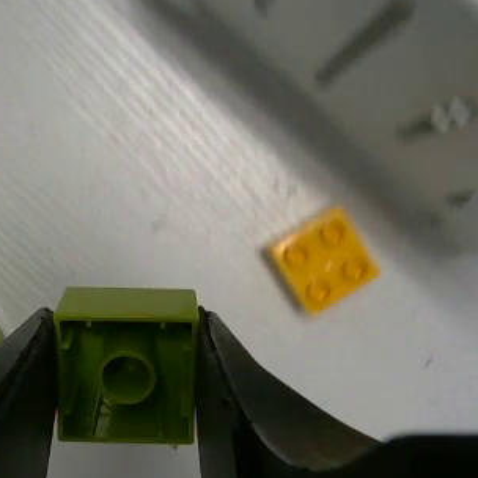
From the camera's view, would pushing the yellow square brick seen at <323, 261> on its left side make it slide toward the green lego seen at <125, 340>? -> no
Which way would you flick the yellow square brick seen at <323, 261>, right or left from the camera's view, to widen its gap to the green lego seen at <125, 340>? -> right
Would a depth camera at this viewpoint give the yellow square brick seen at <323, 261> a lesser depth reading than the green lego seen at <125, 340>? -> no
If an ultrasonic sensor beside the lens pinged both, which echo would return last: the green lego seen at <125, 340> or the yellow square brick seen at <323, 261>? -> the yellow square brick
